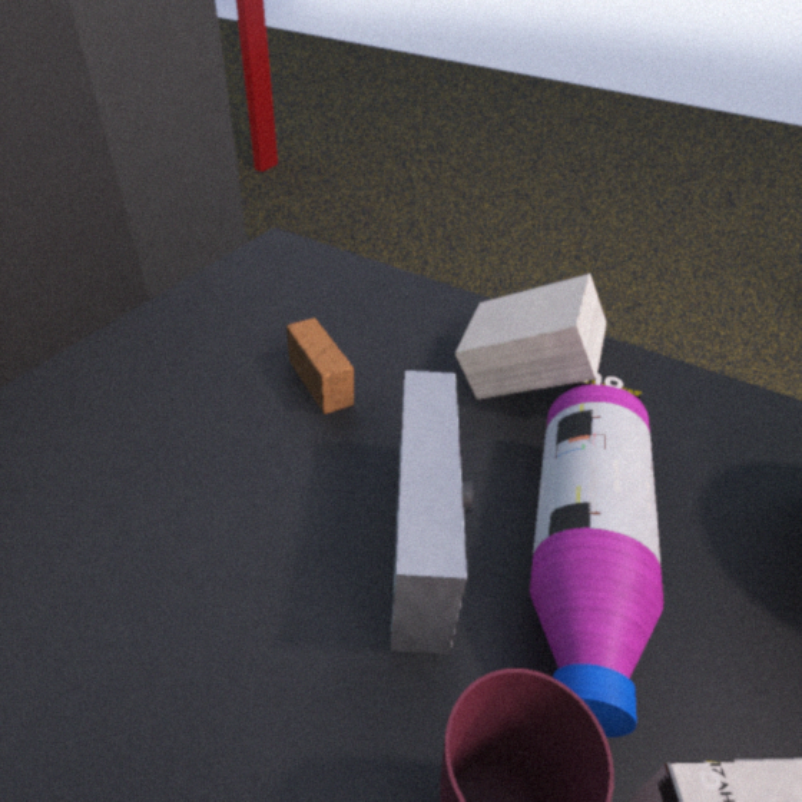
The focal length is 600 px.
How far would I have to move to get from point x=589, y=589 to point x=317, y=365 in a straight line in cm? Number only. 20.1
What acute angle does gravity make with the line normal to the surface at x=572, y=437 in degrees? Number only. 40
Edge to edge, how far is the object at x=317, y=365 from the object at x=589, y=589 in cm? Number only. 11.8
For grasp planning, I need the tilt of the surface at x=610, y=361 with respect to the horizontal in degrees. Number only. 0
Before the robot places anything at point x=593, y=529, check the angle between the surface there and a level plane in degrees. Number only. 16
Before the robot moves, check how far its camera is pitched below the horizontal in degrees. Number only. 42
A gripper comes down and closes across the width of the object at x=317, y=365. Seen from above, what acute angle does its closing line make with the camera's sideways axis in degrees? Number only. 32
